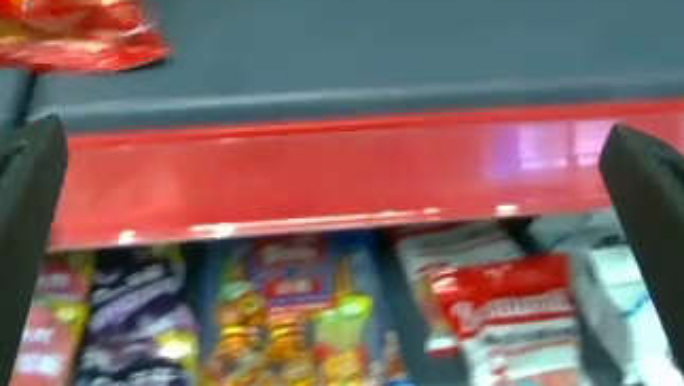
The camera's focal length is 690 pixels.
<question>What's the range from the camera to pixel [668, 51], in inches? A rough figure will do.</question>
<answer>10 inches</answer>
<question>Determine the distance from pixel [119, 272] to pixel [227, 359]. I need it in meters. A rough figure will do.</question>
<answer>0.16 meters</answer>
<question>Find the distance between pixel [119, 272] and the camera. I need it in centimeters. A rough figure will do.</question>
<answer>65 centimeters</answer>
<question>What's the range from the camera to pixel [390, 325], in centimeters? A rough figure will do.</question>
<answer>62 centimeters</answer>
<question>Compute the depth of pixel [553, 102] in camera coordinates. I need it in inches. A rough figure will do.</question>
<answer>10 inches</answer>
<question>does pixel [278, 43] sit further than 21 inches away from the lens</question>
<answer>no</answer>
